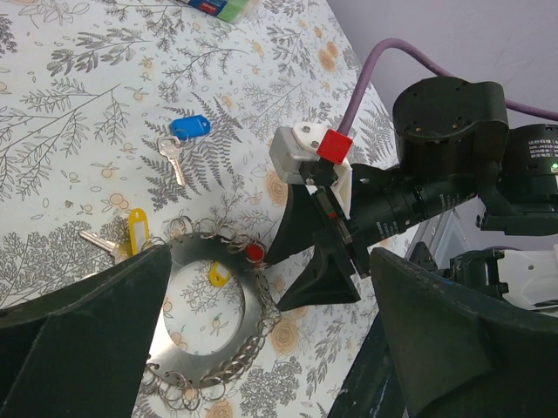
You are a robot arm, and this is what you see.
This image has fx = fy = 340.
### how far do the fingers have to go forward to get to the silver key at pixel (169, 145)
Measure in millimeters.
186 mm.

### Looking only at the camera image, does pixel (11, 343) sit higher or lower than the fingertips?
Lower.

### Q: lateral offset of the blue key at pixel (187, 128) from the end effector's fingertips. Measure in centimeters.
Left: 8.8 cm.

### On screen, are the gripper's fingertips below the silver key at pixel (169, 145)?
Yes.

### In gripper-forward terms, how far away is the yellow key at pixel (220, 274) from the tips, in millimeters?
87 mm.

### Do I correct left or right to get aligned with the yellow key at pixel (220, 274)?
Left.

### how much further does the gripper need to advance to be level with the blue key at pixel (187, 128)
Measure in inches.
8.3 in.

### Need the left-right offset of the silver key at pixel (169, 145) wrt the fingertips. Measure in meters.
Left: 0.102 m.

